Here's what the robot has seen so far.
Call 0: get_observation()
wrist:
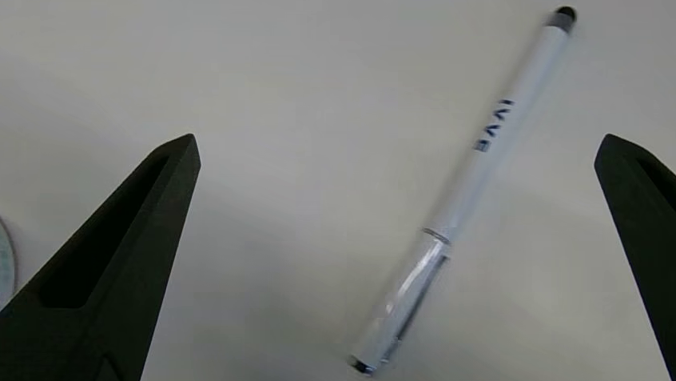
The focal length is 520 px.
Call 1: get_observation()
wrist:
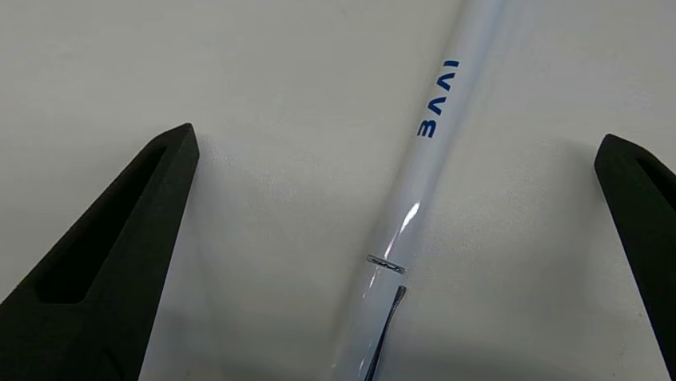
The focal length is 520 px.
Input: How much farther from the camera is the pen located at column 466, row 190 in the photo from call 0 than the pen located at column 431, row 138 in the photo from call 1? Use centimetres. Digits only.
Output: 5.5
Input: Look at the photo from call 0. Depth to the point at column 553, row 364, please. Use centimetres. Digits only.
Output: 19.2
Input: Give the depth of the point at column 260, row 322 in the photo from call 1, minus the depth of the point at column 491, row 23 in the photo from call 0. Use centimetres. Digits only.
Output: -7.1
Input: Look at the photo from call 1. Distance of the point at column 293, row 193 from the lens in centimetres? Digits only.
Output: 15.7
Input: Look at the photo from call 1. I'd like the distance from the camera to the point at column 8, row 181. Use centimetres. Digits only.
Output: 15.9
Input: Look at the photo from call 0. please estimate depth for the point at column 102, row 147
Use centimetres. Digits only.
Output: 21.4
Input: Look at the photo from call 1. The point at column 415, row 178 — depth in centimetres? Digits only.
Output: 14.9
